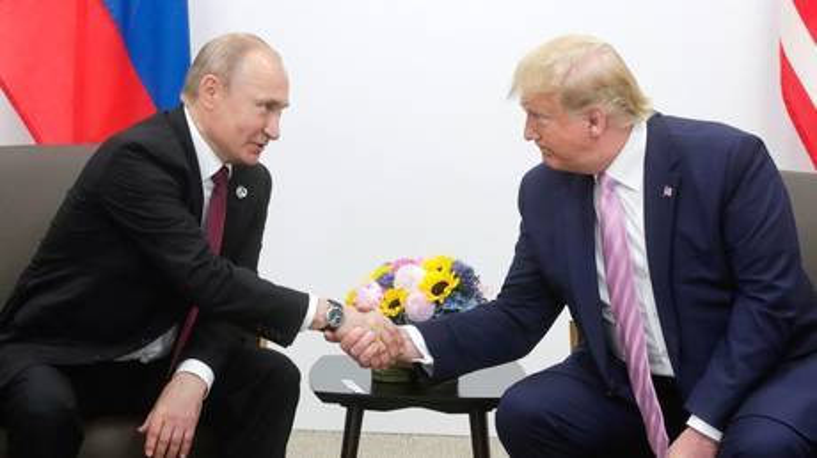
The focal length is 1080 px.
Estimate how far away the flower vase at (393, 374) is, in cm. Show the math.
Edge pixels: (371, 374), (411, 374)
Physical span ≈ 9.0 cm
Span in the image = 411 − 371 = 40 px
Distance from the camera = focal length × physical span / span in the image = 1080 × 9.0 / 40 = 243.0 cm
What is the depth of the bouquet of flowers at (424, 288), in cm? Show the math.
Edge pixels: (346, 302), (474, 268)
Physical span ≈ 30.0 cm
Span in the image = √((474 − 346)² + (302 − 268)²) = 132 px
Distance from the camera = focal length × physical span / span in the image = 1080 × 30.0 / 132 = 245.5 cm
